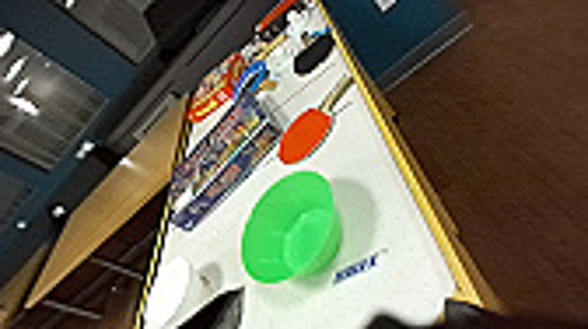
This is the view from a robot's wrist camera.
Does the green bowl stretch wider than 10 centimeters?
yes
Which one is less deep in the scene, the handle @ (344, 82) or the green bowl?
the green bowl
